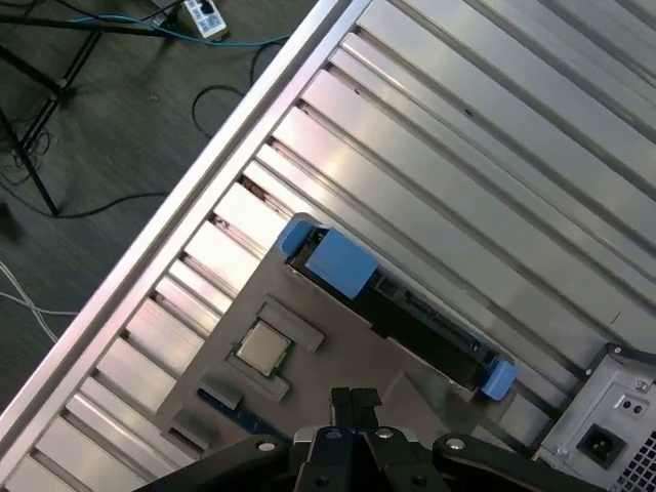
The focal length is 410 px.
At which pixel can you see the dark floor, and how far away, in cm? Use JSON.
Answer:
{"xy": [103, 123], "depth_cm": 117.6}

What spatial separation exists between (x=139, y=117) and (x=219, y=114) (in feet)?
0.764

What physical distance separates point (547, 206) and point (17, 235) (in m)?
1.365

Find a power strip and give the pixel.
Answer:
[201,11]

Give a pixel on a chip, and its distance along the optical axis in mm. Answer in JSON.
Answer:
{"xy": [264, 346], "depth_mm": 315}

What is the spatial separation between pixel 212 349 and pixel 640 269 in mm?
361

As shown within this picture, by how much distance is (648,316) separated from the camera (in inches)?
13.27

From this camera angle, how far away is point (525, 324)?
33.6 centimetres

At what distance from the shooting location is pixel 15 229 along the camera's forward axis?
3.840 feet

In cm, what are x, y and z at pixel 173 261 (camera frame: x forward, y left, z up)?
(33.7, 12.6, -0.9)

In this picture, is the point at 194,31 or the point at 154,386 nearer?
the point at 154,386

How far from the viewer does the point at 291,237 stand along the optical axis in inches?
6.77

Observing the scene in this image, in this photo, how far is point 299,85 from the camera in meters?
0.340

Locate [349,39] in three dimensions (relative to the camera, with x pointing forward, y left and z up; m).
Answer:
(0.342, -0.020, 0.178)

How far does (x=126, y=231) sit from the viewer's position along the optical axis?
1176 millimetres

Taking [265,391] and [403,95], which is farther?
[403,95]

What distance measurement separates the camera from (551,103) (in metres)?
0.342

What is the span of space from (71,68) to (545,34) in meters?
1.244

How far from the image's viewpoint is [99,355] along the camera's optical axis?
332mm

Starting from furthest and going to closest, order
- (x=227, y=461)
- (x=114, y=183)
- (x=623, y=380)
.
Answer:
(x=114, y=183), (x=623, y=380), (x=227, y=461)
